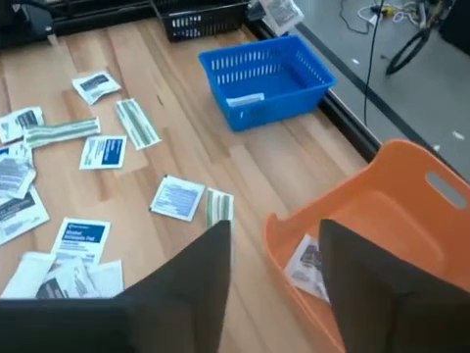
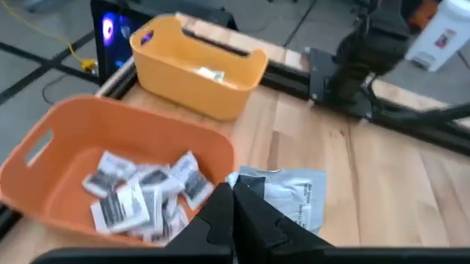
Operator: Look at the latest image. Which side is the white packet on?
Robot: left
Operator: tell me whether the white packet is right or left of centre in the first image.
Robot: left
